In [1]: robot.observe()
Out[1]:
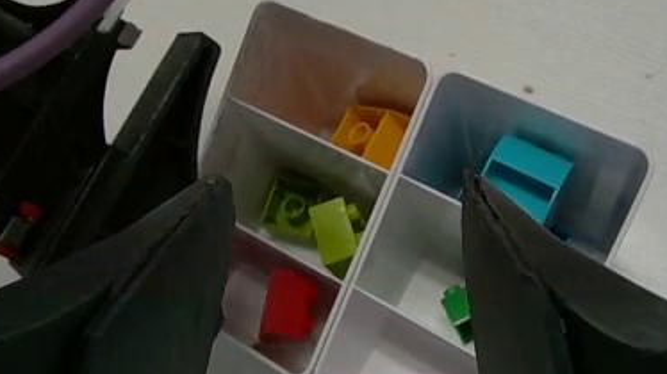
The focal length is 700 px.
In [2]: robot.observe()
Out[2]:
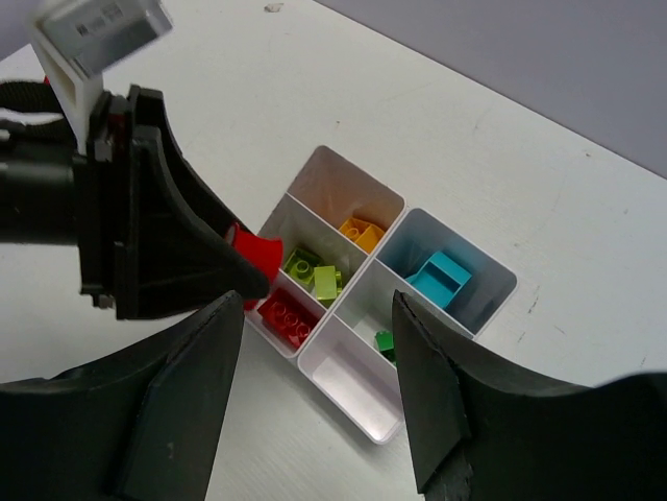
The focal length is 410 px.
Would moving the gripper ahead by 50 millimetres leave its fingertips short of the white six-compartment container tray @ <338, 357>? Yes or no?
Yes

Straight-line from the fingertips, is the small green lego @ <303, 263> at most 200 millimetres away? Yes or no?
No

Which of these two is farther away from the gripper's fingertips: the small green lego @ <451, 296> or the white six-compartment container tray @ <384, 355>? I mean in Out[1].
white six-compartment container tray

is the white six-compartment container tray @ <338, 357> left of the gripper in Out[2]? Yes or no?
No

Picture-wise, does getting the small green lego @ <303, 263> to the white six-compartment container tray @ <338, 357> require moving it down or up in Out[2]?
down

